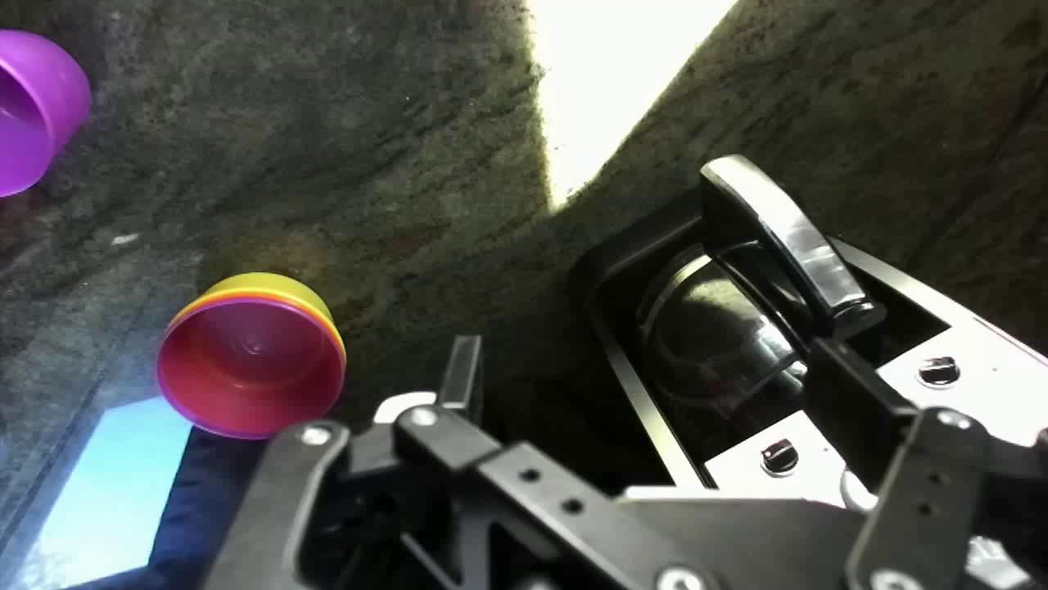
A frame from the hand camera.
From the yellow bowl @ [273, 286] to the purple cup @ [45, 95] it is 15.9 cm.
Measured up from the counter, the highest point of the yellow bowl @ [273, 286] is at 5.3 cm.
